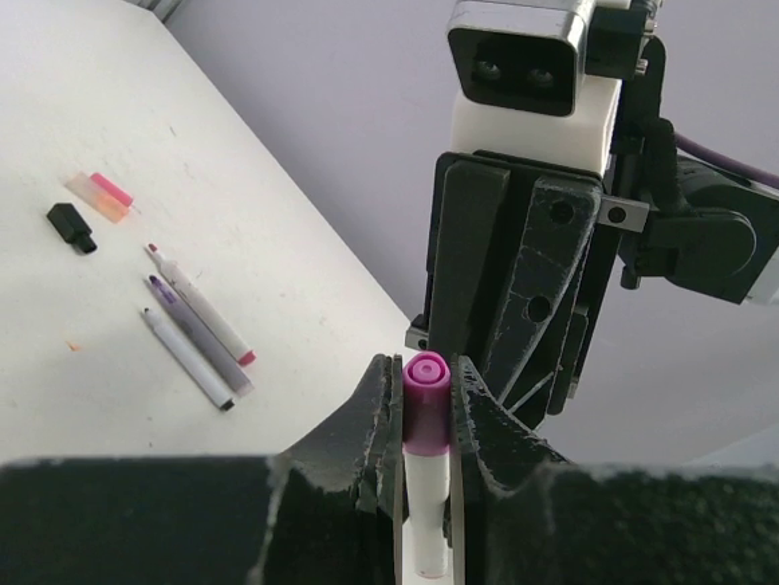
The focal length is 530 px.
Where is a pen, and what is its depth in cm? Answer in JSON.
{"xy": [162, 328], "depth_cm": 33.9}
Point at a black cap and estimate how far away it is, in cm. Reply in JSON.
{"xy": [63, 216], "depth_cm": 32.4}
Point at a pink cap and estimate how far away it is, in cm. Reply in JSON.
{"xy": [427, 372], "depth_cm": 12.6}
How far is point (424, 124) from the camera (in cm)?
66.5
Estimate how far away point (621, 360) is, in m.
0.686
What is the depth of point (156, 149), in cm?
47.1
